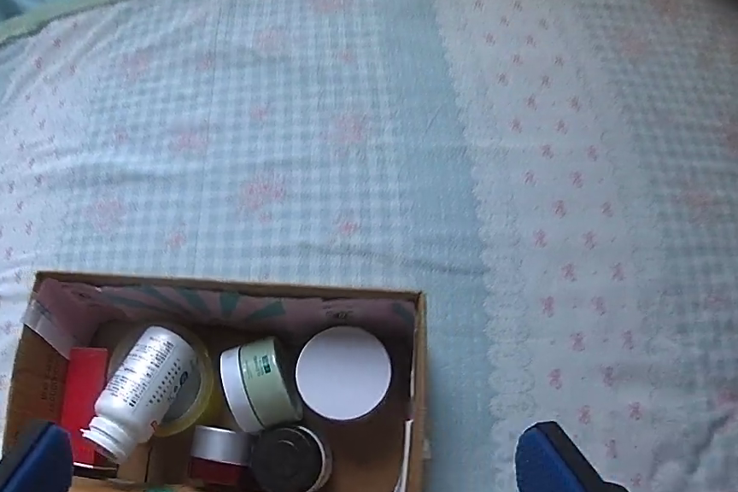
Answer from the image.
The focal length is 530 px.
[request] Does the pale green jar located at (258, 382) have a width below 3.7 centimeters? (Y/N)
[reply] N.
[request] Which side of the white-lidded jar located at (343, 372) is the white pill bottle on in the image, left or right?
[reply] left
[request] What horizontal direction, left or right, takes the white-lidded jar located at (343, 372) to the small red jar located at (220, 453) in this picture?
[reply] left
